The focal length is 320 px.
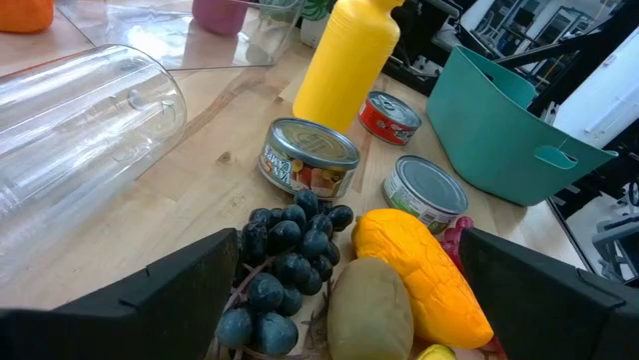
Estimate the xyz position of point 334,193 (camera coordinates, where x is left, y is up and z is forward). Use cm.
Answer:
(-1.0, -0.8, 26.5)

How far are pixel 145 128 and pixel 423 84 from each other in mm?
598

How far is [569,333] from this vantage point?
0.218ft

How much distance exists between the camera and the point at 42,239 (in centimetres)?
17.0

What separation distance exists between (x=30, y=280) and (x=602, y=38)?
0.844m

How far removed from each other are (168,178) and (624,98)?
4.135 meters

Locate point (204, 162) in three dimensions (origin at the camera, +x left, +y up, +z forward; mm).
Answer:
(96, 17, 263)

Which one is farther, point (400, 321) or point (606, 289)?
point (400, 321)

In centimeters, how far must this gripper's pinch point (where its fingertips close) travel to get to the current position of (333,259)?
11.2

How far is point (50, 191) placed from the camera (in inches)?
6.49

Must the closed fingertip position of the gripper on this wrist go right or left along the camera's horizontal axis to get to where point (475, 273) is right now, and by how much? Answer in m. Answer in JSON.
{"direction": "right", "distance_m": 0.037}

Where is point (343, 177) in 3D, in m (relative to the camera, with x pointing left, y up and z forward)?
(-0.017, 0.005, 0.262)

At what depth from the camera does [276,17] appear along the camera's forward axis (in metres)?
0.406

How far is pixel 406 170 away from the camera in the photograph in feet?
1.086

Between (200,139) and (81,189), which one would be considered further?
(200,139)

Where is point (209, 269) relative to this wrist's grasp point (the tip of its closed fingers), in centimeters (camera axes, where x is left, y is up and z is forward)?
(4.0, -0.3, -2.5)

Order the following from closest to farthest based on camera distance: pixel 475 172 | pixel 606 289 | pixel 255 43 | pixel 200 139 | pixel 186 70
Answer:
pixel 606 289 → pixel 200 139 → pixel 186 70 → pixel 475 172 → pixel 255 43

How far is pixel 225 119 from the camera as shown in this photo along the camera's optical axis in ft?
1.051

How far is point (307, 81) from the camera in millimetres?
354

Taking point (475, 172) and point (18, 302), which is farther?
point (475, 172)

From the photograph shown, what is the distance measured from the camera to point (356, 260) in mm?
210

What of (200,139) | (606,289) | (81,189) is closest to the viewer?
(606,289)

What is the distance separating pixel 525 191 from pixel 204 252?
472 millimetres

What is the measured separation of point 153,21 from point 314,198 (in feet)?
1.128

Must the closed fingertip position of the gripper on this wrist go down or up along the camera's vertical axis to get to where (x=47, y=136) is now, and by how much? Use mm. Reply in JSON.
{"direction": "up", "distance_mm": 43}

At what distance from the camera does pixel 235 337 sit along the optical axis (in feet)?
0.478

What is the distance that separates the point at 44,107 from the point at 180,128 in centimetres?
9.9
